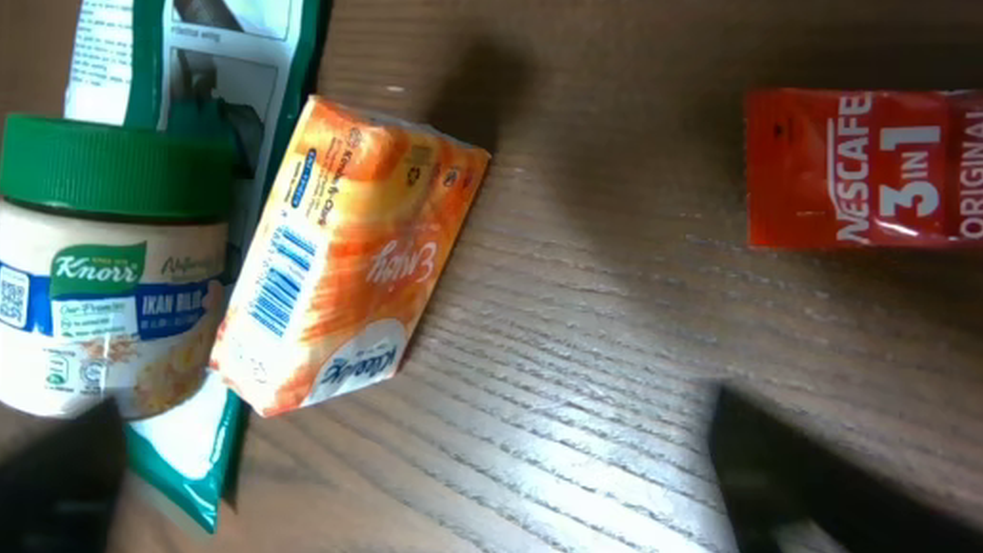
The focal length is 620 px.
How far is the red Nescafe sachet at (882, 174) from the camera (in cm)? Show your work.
True size: about 2.9 cm
Endpoints: (882, 92), (882, 245)
Size in the image = 245 - 92 = 153 px
Distance from the camera = focal length * true size / size in the image = 620 * 2.9 / 153 = 11.8 cm
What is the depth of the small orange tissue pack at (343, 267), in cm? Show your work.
True size: about 7.5 cm
Endpoints: (286, 411), (402, 120)
Size in the image = sqrt((402 - 286)^2 + (411 - 120)^2) = 313 px
Distance from the camera = focal length * true size / size in the image = 620 * 7.5 / 313 = 14.9 cm
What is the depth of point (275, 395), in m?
0.146
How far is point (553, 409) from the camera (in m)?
0.161
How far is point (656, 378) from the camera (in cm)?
14.7
